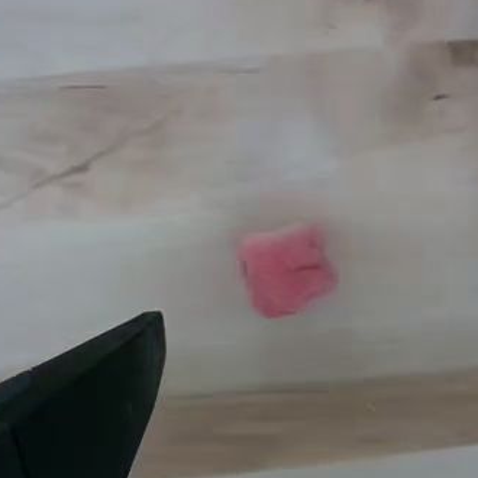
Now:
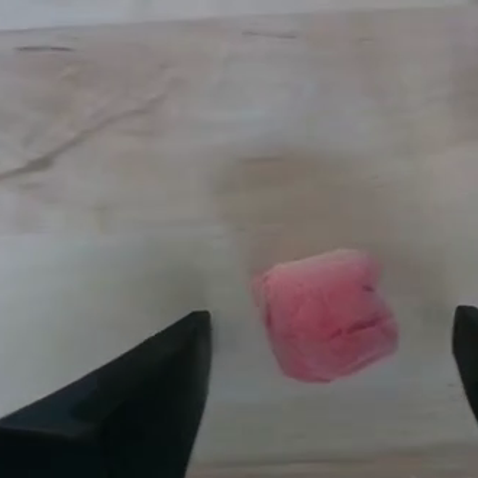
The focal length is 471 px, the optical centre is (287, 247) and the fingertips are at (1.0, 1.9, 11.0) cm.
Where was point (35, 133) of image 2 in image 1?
[75, 147]
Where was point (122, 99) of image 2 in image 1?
[138, 121]
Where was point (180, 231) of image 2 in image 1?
[182, 213]
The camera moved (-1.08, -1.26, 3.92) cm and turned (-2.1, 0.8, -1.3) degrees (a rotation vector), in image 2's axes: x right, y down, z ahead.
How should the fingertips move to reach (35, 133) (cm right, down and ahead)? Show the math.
Match in image 1: (75, 147)
Lens distortion: small
With the camera's turn undone = (75, 147) rotated by (2.1, -0.8, 1.3) degrees = (68, 123)
Parallax in x = 68 - 35 = 33 px
Pixels from centre = 68 - 287 = -219 px
Depth = (focal length * move right - pixels from centre * move ahead) / parallax = (471 * (-1.08) - (-219) * 3.92) / 33 = (-508.68 - (-858.48)) / 33 = 349.8 / 33 = 10.6 cm
Right of the camera = (x - centre x) * depth / focal length = (35 - 287) * 10.6 / 471 = -5.7 cm
Down from the camera = (y - centre y) * depth / focal length = (133 - 247) * 10.6 / 471 = -2.6 cm
Offset = (right, down, depth) - fingertips = (-5.7, -2.6, 10.6) - (1.0, 1.9, 11.0) = (-6.7, -4.5, -0.4) cm
Between the fingers? no
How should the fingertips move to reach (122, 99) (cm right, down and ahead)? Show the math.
Match in image 1: (138, 121)
Lens distortion: small
With the camera's turn undone = (138, 121) rotated by (2.1, -0.8, 1.3) degrees = (132, 98)
Parallax in x = 132 - 122 = 10 px
Pixels from centre = 132 - 287 = -155 px
Depth = (focal length * move right - pixels from centre * move ahead) / parallax = (471 * (-1.08) - (-155) * 3.92) / 10 = (-508.68 - (-607.6)) / 10 = 98.92 / 10 = 9.9 cm
Right of the camera = (x - centre x) * depth / focal length = (122 - 287) * 9.9 / 471 = -3.5 cm
Down from the camera = (y - centre y) * depth / focal length = (99 - 247) * 9.9 / 471 = -3.1 cm
Offset = (right, down, depth) - fingertips = (-3.5, -3.1, 9.9) - (1.0, 1.9, 11.0) = (-4.5, -5.0, -1.1) cm
Between the fingers? no
